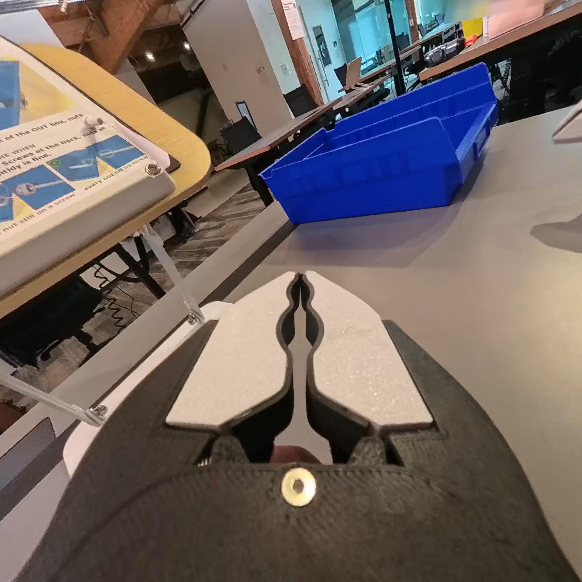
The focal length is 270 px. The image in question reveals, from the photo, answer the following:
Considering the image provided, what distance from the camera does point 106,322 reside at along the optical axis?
9.712ft

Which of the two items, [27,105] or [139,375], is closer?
[27,105]

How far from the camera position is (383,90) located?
3336 mm

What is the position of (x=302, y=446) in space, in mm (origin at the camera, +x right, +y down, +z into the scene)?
(8, 104, 181)

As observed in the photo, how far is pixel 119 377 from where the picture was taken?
360mm

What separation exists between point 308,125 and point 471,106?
8.857 feet

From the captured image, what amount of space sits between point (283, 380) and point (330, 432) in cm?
1.8

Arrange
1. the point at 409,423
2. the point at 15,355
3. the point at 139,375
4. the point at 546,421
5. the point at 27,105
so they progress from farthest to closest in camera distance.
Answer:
the point at 15,355 > the point at 139,375 > the point at 27,105 > the point at 546,421 > the point at 409,423

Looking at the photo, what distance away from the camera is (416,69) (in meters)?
4.318

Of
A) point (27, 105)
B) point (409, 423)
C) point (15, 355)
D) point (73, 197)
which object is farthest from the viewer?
point (15, 355)

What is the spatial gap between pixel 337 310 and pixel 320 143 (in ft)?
1.825

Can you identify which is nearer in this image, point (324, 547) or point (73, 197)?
point (324, 547)

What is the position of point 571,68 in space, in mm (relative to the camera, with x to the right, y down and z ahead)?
(1317, -1039, 1256)

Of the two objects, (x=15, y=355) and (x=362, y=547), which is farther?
(x=15, y=355)

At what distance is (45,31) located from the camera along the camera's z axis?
342.7cm

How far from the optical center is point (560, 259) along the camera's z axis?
0.659 ft

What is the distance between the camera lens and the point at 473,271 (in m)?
0.230

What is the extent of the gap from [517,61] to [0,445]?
6.329ft

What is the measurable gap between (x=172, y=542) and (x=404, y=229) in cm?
34.8

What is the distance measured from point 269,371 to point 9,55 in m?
0.399

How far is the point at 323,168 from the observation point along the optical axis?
14.95 inches

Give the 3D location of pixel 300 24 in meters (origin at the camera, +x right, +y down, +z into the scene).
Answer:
(0.136, -3.495, 3.684)

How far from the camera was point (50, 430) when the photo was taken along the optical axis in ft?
1.106
